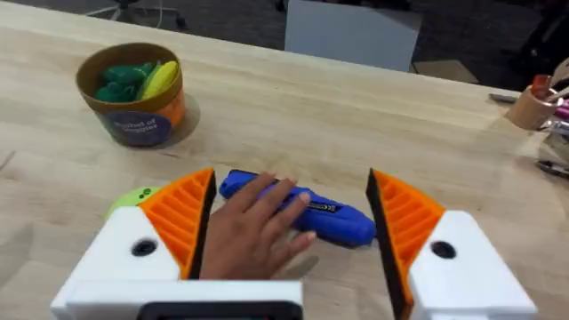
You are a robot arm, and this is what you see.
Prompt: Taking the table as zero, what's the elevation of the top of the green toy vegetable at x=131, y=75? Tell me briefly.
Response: It reaches 9.0cm.

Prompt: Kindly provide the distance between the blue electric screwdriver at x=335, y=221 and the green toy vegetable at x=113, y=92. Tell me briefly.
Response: Close to 37.3cm.

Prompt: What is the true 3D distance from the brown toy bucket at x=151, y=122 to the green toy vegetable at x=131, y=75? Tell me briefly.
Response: About 8.0cm, straight-line.

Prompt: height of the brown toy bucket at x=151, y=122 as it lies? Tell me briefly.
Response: It stands 10.1cm high.

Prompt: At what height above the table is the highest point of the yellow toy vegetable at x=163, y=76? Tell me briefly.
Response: It reaches 9.8cm.

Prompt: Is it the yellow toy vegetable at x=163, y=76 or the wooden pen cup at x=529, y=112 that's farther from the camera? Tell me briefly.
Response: The wooden pen cup is further away.

